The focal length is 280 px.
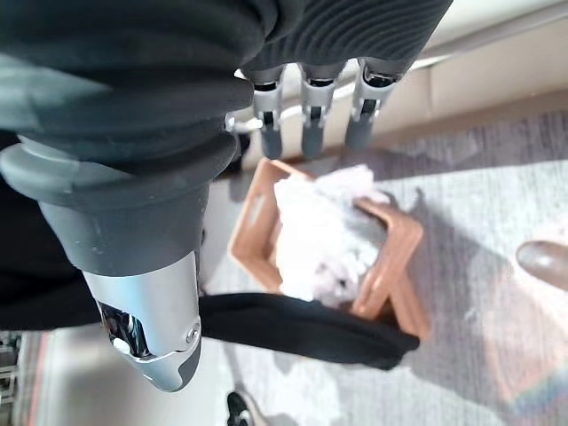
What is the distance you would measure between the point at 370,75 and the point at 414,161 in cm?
58.5

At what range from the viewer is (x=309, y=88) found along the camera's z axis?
5.24 inches

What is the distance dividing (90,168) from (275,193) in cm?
69.2

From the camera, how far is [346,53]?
10.3 centimetres

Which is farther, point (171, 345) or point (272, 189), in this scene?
point (272, 189)

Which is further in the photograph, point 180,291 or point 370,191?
point 370,191

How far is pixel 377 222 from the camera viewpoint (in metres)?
0.512

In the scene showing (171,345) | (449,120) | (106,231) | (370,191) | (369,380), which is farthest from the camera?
(369,380)

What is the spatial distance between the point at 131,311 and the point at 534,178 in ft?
2.159

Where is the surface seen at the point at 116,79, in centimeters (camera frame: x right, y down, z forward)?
(-2.3, -2.1, 4.2)

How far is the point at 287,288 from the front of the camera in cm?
60.5

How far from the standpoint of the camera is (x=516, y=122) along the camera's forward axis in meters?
0.512

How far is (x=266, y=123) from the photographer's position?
153 mm

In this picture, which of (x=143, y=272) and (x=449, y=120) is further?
(x=449, y=120)

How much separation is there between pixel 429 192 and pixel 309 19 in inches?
24.62

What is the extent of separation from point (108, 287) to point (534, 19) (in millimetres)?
474

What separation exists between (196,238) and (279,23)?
57 mm

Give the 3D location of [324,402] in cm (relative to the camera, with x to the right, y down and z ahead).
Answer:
(15.4, 50.6, 80.5)

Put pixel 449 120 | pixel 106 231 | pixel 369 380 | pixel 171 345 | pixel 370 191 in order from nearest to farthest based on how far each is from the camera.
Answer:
pixel 106 231 → pixel 171 345 → pixel 449 120 → pixel 370 191 → pixel 369 380

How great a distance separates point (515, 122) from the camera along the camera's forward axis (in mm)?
512

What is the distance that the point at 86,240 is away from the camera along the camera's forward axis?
5.4cm

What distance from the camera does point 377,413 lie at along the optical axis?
683 mm

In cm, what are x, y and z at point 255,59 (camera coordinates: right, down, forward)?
(-0.5, -5.9, 10.1)
